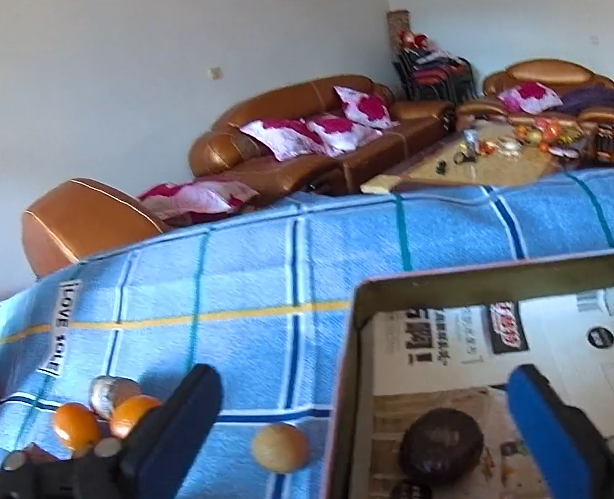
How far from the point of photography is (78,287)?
1.041 ft

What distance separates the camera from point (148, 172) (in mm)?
2235

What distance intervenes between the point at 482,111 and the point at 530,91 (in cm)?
50.2

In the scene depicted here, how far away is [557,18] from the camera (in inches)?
103.88

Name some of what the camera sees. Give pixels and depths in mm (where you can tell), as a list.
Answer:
- blue checked tablecloth [264,275]: 275 mm
- pink outer wall [349,398]
- pale tan round fruit [280,448]: 161 mm

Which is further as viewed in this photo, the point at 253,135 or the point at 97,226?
the point at 253,135

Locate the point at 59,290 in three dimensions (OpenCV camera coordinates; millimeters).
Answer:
(-256, 37, 323)

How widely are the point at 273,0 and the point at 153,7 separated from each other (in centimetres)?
110.5

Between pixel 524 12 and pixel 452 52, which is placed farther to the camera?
pixel 452 52

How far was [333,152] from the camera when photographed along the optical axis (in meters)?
2.278

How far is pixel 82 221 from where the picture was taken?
959 mm

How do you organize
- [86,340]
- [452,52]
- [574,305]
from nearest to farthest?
[574,305] < [86,340] < [452,52]

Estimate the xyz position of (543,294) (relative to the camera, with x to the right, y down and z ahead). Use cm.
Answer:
(14.8, 2.8, 20.1)

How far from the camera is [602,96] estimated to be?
87.49 inches

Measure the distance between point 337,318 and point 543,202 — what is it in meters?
0.177

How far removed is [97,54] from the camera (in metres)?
1.815

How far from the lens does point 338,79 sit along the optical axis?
3.023 m

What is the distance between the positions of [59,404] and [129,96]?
2.291 m
